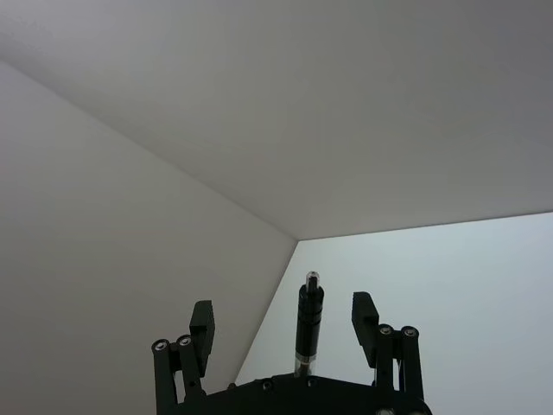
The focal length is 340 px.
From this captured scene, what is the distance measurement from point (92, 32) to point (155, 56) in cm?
10.3

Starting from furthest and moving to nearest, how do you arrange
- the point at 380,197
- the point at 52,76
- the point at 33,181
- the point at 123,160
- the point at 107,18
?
the point at 123,160 → the point at 33,181 → the point at 52,76 → the point at 380,197 → the point at 107,18

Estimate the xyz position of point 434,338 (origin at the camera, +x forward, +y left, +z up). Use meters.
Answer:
(0.446, -0.212, -0.173)

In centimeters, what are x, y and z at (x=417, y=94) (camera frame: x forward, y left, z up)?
(31.4, -13.4, 10.5)

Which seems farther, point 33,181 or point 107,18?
point 33,181

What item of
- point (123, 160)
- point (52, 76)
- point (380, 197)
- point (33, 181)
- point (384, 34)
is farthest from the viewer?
point (123, 160)

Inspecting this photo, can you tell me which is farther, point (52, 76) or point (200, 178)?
point (200, 178)

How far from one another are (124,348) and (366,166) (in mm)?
687

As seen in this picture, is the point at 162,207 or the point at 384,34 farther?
the point at 162,207

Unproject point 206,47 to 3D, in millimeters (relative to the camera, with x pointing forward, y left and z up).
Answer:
(385, 76, 182)

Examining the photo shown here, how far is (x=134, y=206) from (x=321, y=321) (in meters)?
0.52

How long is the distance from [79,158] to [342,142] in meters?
0.66

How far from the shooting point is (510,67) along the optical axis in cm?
25.4

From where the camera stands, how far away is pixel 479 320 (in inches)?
15.94

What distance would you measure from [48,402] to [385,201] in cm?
78.7

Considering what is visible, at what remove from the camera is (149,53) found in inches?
17.73

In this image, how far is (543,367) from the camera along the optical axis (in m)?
0.33

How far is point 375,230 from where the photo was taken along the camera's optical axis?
0.66 m

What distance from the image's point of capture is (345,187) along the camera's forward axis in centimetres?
54.3

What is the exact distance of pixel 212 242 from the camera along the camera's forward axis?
0.92 meters

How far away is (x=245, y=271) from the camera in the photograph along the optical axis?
0.94 m

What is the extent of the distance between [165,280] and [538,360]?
739mm

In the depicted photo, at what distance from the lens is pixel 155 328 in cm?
81.9
